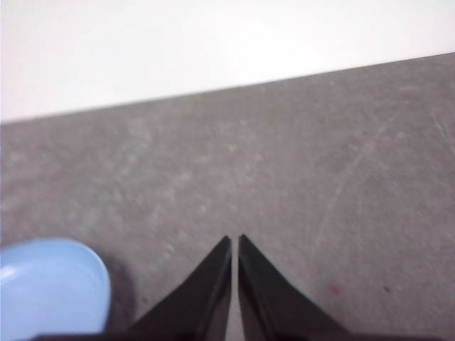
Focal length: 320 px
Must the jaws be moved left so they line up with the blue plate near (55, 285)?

Yes

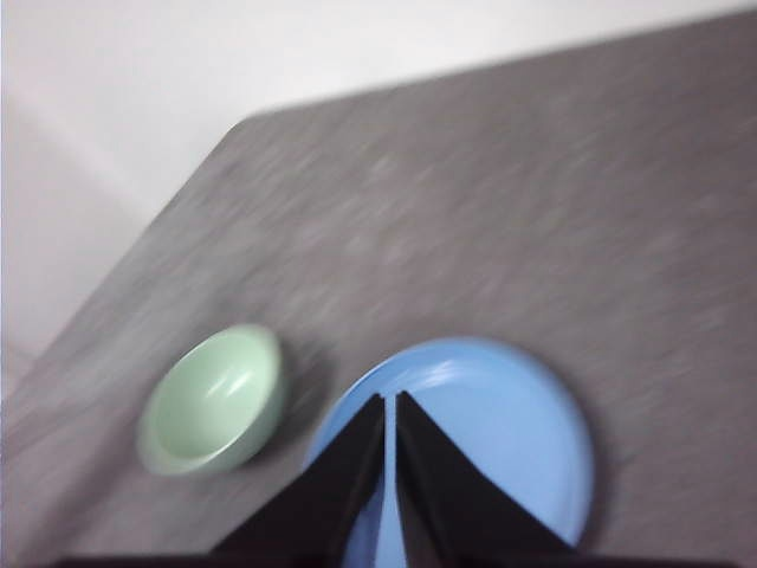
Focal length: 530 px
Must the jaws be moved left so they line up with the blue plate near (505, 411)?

No

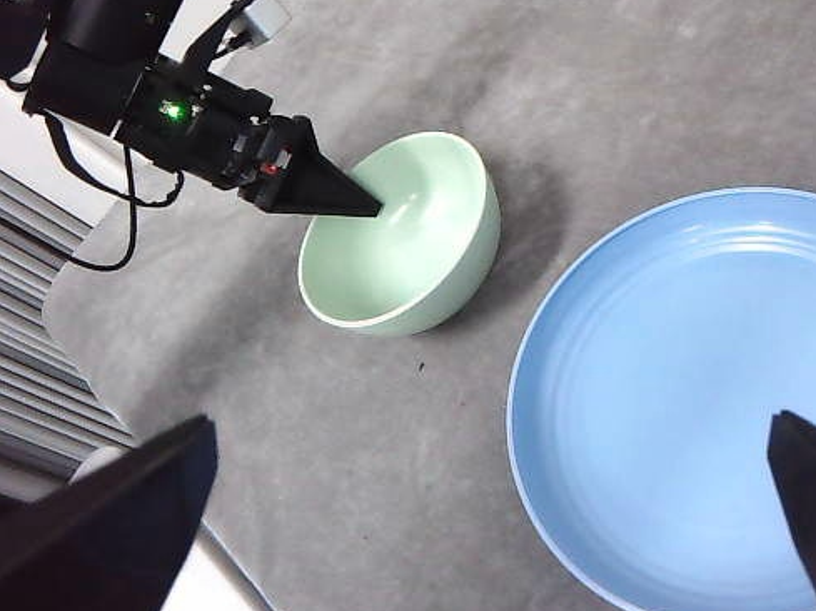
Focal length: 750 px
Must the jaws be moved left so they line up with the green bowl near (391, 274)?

Yes

